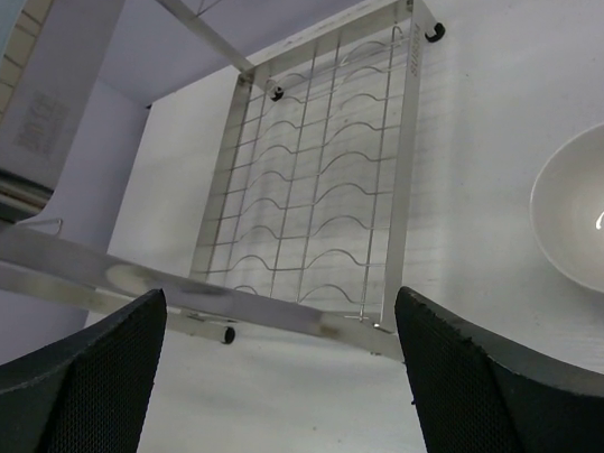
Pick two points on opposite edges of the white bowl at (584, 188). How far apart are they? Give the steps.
True size ≈ 10.0 cm
Edges: (582, 133), (582, 284)
Size in pixels = 284 − 133 = 151 px
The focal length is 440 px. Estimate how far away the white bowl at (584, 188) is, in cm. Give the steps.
Distance from the camera = focal length × true size ÷ size in pixels = 440 × 10.0 ÷ 151 = 29.1 cm
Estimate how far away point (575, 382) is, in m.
0.063
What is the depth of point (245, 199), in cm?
58.4
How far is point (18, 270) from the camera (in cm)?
39.2
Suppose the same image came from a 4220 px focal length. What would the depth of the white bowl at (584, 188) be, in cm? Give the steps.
Distance from the camera = focal length × true size ÷ size in pixels = 4220 × 10.0 ÷ 151 = 279.5 cm
